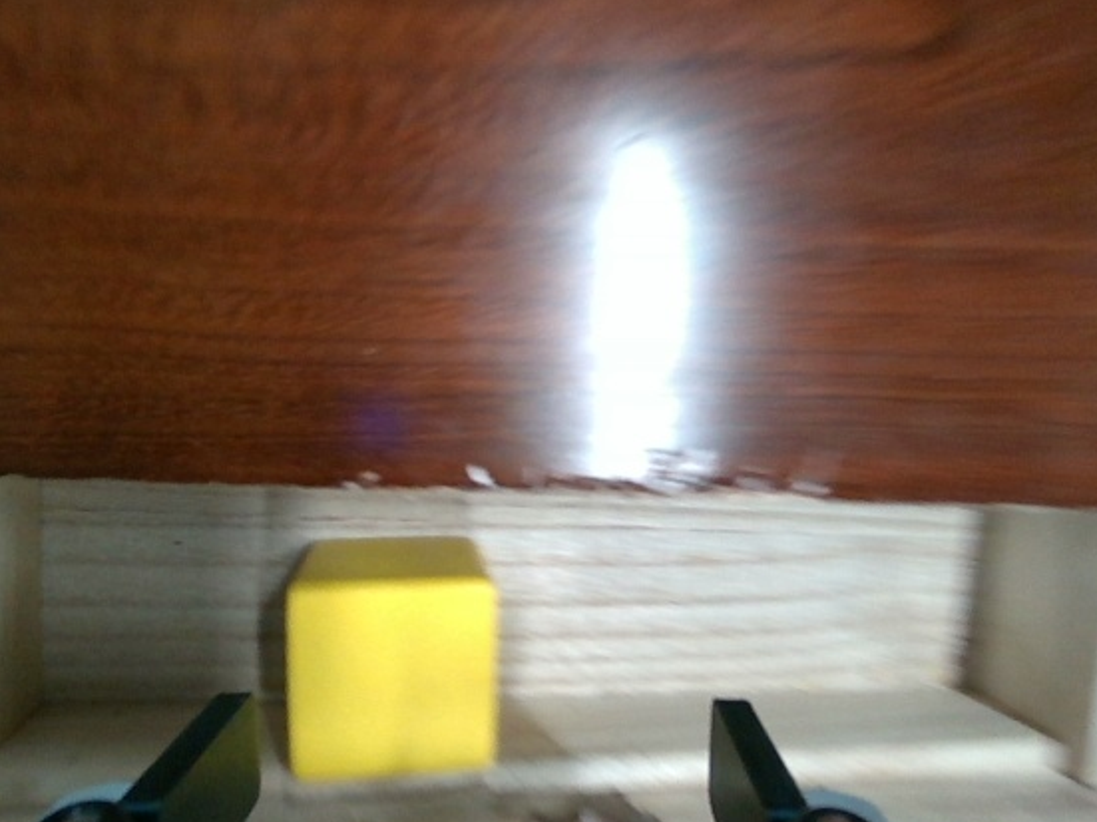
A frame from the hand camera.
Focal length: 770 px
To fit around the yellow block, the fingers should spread 0.048 metres.
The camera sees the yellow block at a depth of 0.179 metres.
